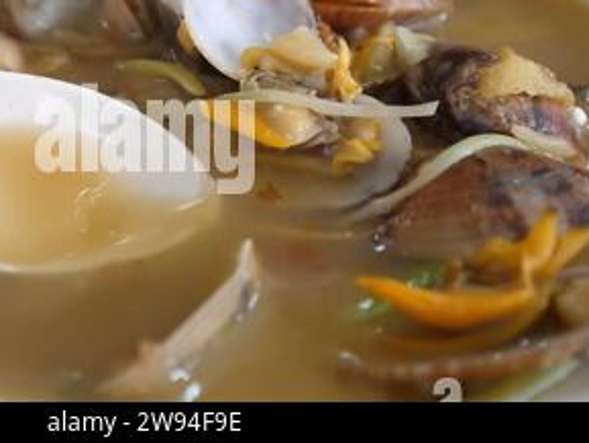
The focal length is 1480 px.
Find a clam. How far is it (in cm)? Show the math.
Pixel: (498, 99)
Opposite edges: (410, 70), (581, 127)
Apparent size = √((581 - 410)² + (127 - 70)²) = 180 px
Actual size ≈ 3.9 cm
Depth = focal length · actual size / apparent size = 1480 · 3.9 / 180 = 32.1 cm
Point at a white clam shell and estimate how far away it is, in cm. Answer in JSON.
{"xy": [237, 1], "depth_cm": 34.4}
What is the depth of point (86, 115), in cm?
32.1
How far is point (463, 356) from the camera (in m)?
0.27
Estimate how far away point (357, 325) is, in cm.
27.6
